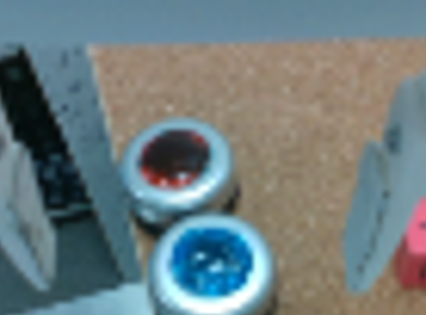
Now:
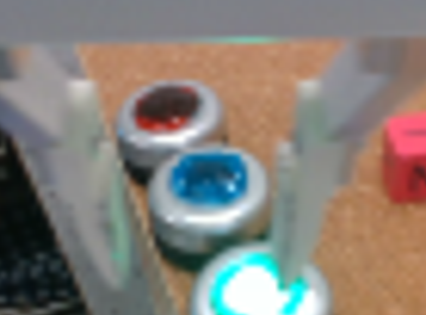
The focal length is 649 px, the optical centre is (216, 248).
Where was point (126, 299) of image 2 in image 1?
hidden
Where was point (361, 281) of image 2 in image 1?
out of view
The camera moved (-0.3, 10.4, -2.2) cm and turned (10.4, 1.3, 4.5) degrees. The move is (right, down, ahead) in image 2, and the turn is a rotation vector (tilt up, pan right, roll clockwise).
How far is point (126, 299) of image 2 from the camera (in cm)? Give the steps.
In image 1: hidden, so can't triangulate
Depth by eye ≈ 163.2 cm
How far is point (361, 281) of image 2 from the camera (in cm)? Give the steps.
In image 1: out of view, so can't triangulate
Depth by eye ≈ 34.0 cm
